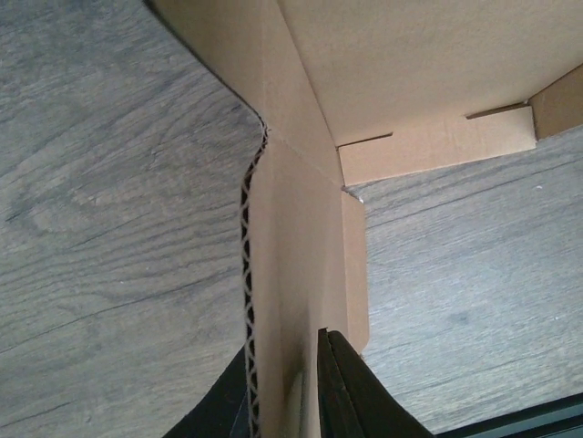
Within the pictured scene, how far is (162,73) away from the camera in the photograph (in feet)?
0.895

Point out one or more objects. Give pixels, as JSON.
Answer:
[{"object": "box", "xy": [301, 228]}]

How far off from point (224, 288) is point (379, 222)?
5.24 inches

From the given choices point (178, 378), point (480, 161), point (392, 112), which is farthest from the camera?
point (178, 378)

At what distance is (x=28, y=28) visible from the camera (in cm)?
27.6

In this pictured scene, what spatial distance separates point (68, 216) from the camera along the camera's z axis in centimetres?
28.8

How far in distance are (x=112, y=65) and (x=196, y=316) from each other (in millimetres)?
208

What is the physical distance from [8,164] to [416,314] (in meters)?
0.350

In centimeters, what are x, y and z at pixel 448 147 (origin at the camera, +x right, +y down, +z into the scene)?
(10.4, -5.1, 24.1)

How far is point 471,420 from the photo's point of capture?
0.286 m

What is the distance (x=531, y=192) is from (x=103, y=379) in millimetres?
376

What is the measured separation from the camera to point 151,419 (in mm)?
302

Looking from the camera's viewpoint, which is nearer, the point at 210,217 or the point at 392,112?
the point at 392,112

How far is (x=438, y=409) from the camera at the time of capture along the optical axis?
0.286 metres

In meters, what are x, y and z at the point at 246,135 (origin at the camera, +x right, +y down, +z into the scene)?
(-0.037, -0.066, 0.274)

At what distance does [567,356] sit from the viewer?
276 millimetres

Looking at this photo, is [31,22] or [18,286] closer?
[31,22]

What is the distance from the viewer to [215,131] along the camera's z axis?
27.5 cm
